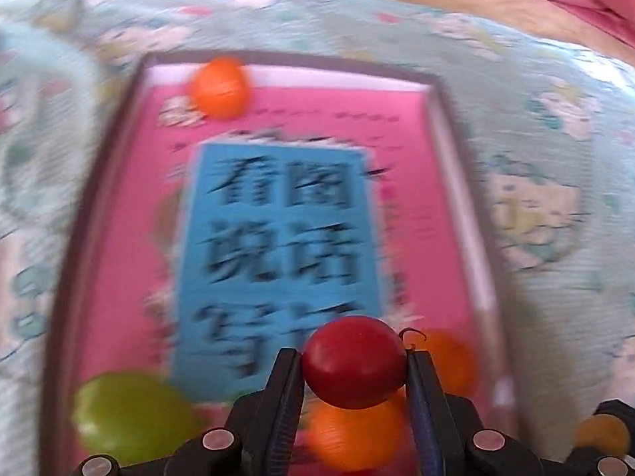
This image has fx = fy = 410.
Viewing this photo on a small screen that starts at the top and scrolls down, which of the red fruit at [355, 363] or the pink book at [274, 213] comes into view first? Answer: the pink book
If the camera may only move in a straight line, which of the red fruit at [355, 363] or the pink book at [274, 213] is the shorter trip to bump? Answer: the red fruit
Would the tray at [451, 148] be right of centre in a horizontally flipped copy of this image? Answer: no
